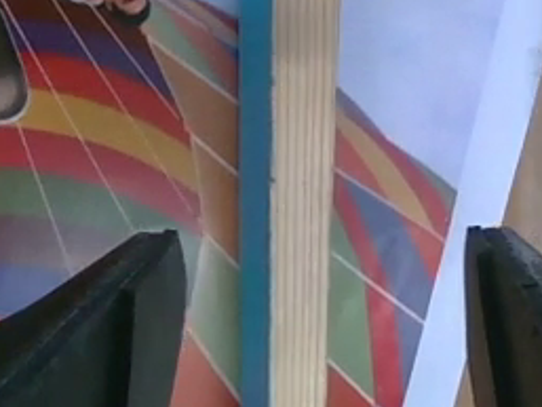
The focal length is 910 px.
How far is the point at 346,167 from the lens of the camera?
0.222 meters

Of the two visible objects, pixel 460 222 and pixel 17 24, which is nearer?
pixel 17 24

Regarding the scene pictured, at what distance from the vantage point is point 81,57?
0.191m

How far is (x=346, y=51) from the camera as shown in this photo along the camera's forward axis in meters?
0.209

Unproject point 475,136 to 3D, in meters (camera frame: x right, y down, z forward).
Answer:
(0.053, -0.018, 0.231)

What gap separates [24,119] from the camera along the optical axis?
19.2 centimetres

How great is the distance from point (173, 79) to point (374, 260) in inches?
2.86

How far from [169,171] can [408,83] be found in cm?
6.1

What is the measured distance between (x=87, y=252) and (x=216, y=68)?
0.049 m

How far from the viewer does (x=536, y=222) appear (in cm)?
24.9

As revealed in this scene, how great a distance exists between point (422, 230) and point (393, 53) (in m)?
0.050

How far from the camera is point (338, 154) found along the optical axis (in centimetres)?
22.0

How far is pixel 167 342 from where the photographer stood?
0.467 feet

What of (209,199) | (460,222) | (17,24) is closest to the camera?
(17,24)

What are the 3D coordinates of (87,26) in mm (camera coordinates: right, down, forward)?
(-37, -37, 189)

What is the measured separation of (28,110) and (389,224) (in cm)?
9.3

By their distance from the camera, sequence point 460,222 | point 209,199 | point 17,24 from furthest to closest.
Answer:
point 460,222
point 209,199
point 17,24

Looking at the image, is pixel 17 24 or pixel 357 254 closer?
pixel 17 24

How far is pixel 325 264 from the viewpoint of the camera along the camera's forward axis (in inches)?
9.03

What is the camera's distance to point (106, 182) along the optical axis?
20.3cm

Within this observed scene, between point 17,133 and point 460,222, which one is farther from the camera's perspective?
point 460,222

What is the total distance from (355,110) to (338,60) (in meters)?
0.014

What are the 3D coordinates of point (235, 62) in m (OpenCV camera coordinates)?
(-0.008, -0.032, 0.202)
